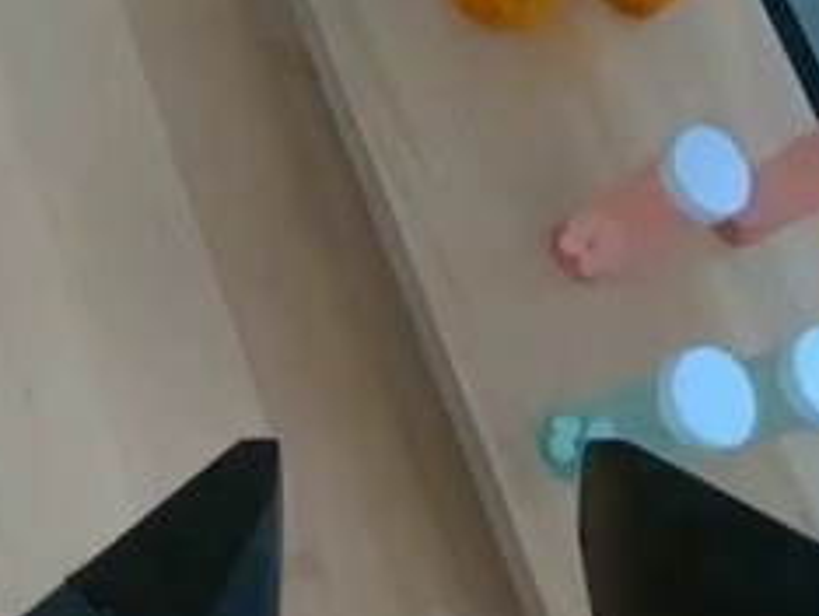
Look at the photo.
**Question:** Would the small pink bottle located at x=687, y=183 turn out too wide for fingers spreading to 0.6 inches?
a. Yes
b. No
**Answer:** a

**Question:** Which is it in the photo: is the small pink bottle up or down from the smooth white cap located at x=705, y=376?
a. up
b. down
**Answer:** a

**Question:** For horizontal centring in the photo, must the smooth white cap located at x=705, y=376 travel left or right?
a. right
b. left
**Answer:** b

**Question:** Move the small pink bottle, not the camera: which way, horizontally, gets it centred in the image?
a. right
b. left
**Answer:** b

